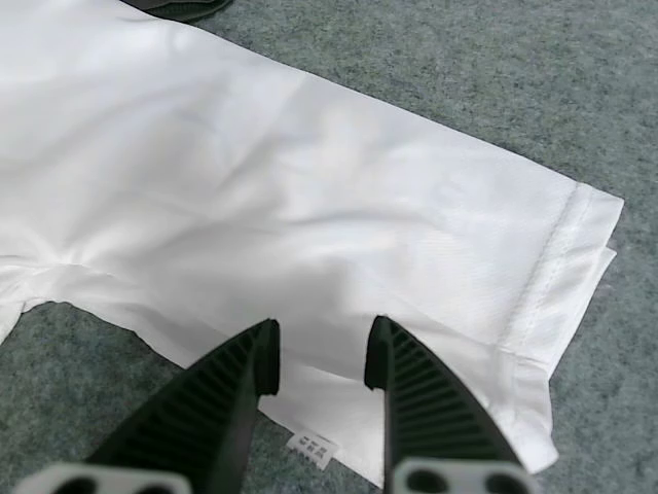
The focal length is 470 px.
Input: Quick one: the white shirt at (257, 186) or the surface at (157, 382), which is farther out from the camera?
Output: the white shirt at (257, 186)
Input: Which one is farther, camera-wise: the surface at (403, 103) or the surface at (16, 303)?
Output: the surface at (403, 103)
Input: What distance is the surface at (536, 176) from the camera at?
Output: 207 millimetres
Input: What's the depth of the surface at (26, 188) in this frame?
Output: 201 millimetres
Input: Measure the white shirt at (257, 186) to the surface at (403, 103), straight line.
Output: 91 millimetres
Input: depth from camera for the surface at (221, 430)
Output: 87 millimetres
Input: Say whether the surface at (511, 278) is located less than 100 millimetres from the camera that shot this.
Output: no
